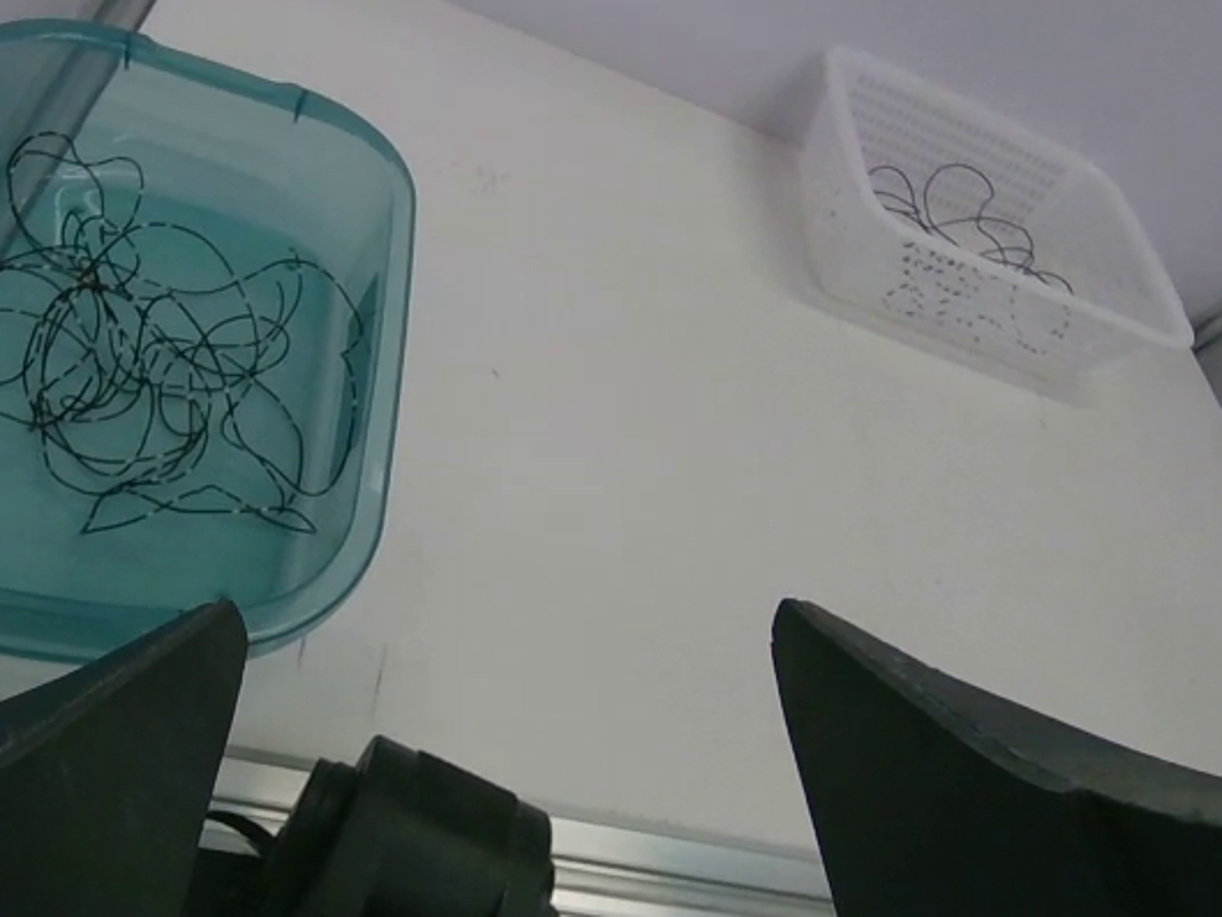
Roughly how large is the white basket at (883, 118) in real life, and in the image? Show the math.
True size ≈ 36.6 cm
Edges: (802, 157), (1182, 309)
Apparent size = √((1182 - 802)² + (309 - 157)²) = 409 px
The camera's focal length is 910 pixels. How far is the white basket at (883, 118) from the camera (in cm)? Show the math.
Depth = focal length · true size / apparent size = 910 · 36.6 / 409 = 81.4 cm
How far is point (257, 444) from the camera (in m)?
0.502
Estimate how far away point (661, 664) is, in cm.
52.8
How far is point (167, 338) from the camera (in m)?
0.511
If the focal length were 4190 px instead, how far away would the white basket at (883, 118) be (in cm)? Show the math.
Depth = focal length · true size / apparent size = 4190 · 36.6 / 409 = 374.9 cm
